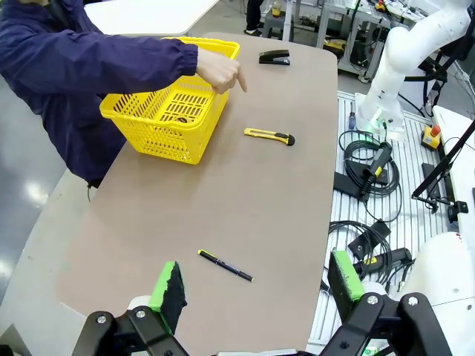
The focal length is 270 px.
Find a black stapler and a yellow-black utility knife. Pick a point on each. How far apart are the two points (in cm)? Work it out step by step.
Black stapler: at (274, 56), depth ≈ 92.9 cm
Yellow-black utility knife: at (269, 135), depth ≈ 74.5 cm
Offset in the image plane ≈ 34.1 cm
Depth offset = 92.9 - 74.5 = 18.4 cm
Straight-line distance = sqrt(offset in the image plane^2 + depth offset^2) = sqrt(34.1^2 + 18.4^2) = 38.7 cm
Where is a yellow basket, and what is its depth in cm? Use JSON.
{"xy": [172, 100], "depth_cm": 82.8}
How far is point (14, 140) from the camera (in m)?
1.991
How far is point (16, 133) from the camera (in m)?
2.043
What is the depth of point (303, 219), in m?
0.619
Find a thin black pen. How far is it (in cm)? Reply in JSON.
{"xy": [224, 265], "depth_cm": 55.3}
